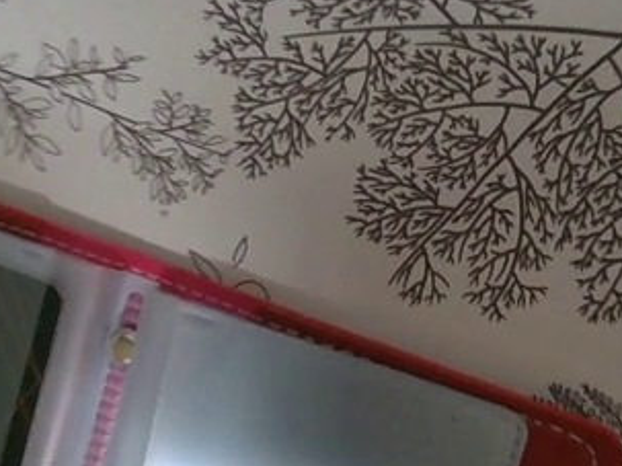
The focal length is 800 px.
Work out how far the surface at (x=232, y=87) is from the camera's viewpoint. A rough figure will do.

The camera is 5 in from the surface at (x=232, y=87).

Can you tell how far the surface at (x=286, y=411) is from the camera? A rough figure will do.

5 in from the camera.

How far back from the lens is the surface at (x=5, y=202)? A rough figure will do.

Its depth is about 6 in.

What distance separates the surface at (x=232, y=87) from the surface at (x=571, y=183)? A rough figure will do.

Best guess: 2 in.

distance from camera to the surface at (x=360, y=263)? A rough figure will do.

5 in from the camera.

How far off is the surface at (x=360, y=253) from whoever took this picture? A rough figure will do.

5 in from the camera.

